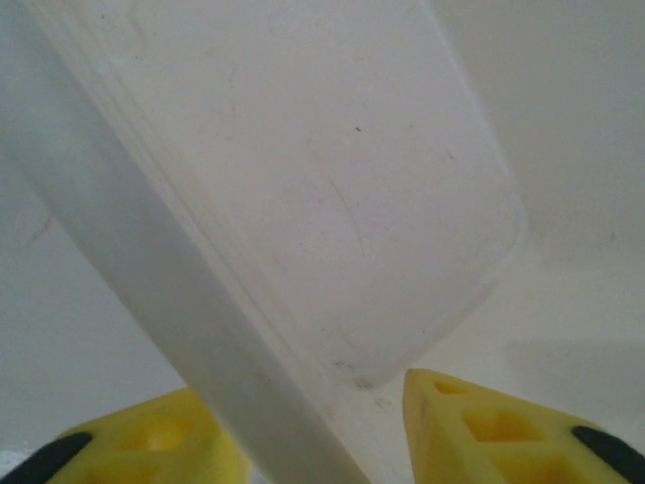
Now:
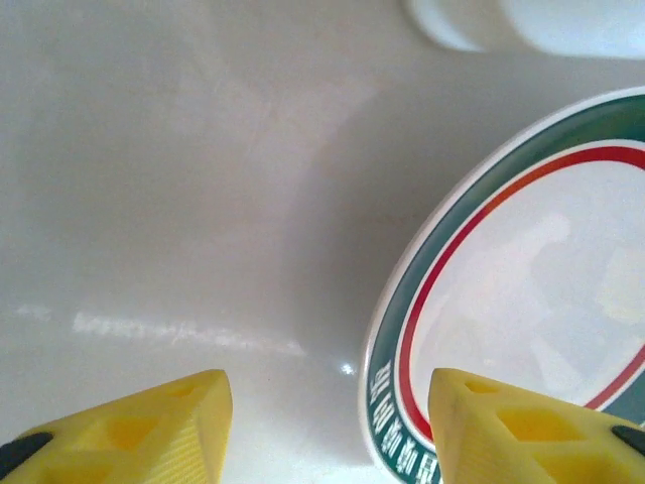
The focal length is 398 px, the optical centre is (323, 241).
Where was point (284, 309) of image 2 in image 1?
out of view
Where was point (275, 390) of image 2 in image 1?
out of view
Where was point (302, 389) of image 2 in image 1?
out of view
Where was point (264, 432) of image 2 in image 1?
out of view
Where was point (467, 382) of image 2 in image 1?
on the gripper
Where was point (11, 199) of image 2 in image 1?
out of view
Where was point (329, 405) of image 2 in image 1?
out of view
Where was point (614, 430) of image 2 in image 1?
on the gripper
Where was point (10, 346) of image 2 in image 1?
out of view
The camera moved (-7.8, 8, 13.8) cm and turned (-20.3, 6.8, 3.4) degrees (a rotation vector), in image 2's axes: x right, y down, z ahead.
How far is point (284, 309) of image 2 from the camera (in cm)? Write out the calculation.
Same point in image 1: out of view, so can't triangulate
Depth ≈ 14.8 cm
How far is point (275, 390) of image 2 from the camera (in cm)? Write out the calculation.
Same point in image 1: out of view, so can't triangulate
Depth ≈ 16.2 cm
